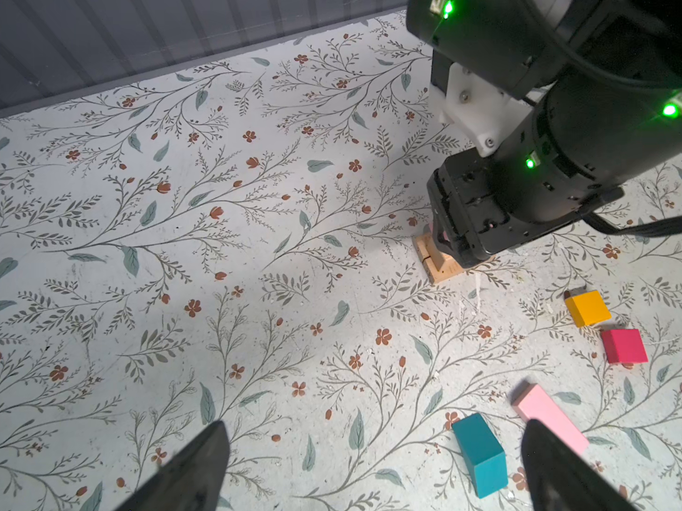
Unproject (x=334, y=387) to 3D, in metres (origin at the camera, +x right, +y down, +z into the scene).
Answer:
(-0.004, 0.119, 0.302)

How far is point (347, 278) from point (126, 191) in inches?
11.15

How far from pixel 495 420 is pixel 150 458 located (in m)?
0.313

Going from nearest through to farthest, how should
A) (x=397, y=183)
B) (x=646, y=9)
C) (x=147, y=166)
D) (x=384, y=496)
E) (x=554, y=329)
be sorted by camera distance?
(x=646, y=9) < (x=384, y=496) < (x=554, y=329) < (x=397, y=183) < (x=147, y=166)

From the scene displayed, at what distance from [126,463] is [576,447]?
39.4 cm

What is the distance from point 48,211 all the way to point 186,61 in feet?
0.906

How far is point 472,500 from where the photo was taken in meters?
0.258

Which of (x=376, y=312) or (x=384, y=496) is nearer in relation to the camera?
(x=384, y=496)

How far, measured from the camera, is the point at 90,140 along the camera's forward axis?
436mm

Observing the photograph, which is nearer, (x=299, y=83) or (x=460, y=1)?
(x=460, y=1)

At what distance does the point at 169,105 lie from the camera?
45.1 centimetres

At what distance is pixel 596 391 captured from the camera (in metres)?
0.278

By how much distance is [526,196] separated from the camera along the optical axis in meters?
0.169

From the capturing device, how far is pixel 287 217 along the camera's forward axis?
0.375 metres

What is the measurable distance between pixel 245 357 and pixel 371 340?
125 mm

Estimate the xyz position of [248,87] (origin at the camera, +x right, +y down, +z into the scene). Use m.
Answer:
(-0.125, -0.218, 0.456)

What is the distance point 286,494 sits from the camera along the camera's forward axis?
274mm

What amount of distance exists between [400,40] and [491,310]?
0.401 m

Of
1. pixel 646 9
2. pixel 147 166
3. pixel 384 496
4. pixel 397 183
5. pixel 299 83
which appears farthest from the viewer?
pixel 299 83

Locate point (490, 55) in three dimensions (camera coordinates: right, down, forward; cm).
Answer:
(5.8, -7.2, 11.6)

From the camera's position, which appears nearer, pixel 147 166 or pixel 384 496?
pixel 384 496

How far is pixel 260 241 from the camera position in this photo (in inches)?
14.41

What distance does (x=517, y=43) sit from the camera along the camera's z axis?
108mm
